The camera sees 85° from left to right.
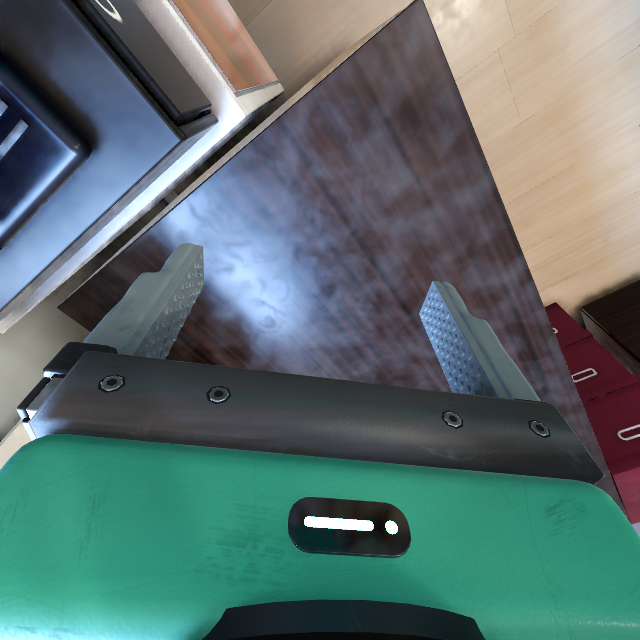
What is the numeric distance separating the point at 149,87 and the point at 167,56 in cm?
6.1

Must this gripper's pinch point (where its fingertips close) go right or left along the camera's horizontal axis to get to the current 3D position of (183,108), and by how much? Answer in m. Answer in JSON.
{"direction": "left", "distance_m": 0.084}

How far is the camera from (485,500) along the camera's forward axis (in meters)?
0.061

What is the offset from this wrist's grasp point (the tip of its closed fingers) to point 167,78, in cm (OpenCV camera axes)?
(-9.5, -13.4, 5.5)

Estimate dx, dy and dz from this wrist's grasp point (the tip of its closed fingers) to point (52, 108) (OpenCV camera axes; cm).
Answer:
(-14.6, -9.8, 2.7)

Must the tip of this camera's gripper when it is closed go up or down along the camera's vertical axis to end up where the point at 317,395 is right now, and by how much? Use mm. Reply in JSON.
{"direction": "down", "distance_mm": 34}

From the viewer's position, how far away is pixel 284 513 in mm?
54

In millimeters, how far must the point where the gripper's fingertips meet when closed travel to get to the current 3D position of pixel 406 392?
92

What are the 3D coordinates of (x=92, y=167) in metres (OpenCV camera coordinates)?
(-0.141, -0.095, 0.216)

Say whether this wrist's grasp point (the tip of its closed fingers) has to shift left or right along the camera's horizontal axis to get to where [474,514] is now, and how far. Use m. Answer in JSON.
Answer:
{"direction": "right", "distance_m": 0.027}

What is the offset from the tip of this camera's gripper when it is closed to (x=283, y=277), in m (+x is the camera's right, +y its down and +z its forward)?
(-0.047, -0.038, 0.291)

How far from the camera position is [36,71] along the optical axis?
18.8 centimetres

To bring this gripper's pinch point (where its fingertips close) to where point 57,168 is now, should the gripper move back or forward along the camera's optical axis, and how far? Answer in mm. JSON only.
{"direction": "forward", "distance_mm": 38}

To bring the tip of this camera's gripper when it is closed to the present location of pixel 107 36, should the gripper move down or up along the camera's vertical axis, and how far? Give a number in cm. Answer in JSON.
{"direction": "up", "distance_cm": 13.5}

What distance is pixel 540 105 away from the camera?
90.6 centimetres

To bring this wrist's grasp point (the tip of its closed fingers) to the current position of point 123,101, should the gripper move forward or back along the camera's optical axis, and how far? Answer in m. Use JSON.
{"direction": "forward", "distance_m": 0.033}

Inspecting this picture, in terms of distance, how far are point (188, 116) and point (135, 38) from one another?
0.046 metres

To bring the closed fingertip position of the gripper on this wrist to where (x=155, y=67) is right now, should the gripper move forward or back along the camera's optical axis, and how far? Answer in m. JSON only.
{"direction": "forward", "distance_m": 0.048}

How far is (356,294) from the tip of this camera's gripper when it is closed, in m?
0.312

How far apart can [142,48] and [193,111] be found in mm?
40
